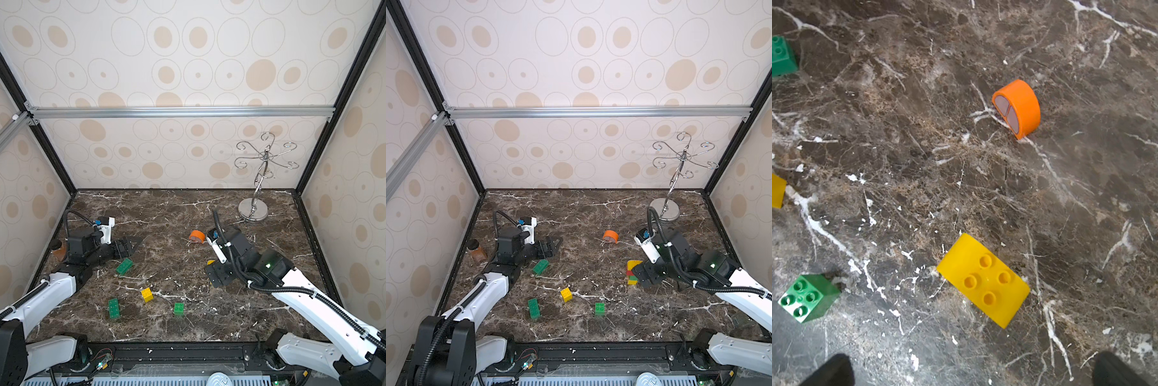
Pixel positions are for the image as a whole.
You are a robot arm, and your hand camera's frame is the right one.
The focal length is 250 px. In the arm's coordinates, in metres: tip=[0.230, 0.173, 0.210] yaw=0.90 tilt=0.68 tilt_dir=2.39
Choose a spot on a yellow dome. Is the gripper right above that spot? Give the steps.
Yellow dome: pixel (983, 280)
Going straight down, the gripper lands at: (962, 309)
Offset right in the picture ~ 0.009 m
Offset up in the picture ~ 0.030 m
Picture right, in the arm's axes = (cos(yaw), sin(yaw)) = (cos(0.90), sin(0.90)) = (0.622, 0.783)
Picture up, in the arm's axes = (-sin(yaw), cos(yaw)) = (-0.783, 0.622)
Move = offset right * picture right + offset up * picture up = 0.009 * (0.622, 0.783) + 0.030 * (-0.783, 0.622) = (-0.018, 0.026) m
Goal = tip + move = (0.230, 0.173) + (-0.018, 0.026) = (0.212, 0.199) m
Distance to move = sqrt((-0.018)**2 + 0.026**2) = 0.032 m
Lined up (within 0.02 m)? 0.032 >= 0.02, so no
